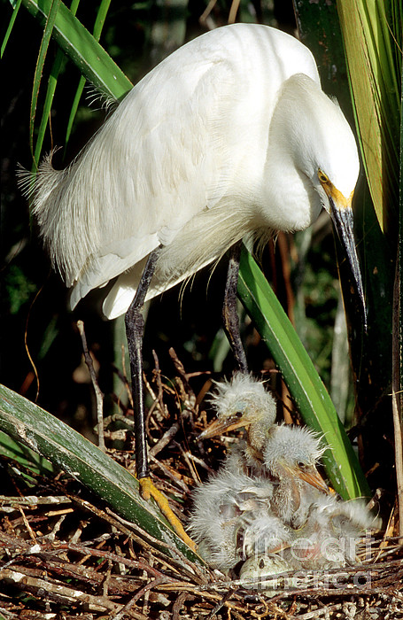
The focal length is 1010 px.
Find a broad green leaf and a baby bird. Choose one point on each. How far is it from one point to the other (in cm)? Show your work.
Broad green leaf: at (300, 379), depth ≈ 63.7 cm
Baby bird: at (255, 479), depth ≈ 69.1 cm
Difference in the image plane ≈ 7.7 cm
Depth difference = 69.1 - 63.7 = 5.4 cm
Straight-line distance = sqrt(difference in the image plane^2 + depth difference^2) = sqrt(7.7^2 + 5.4^2) = 9.4 cm
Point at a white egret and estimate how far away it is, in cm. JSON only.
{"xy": [200, 176], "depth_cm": 68.3}
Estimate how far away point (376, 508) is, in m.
0.658
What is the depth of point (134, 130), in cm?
69.9
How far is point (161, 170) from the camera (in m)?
0.689
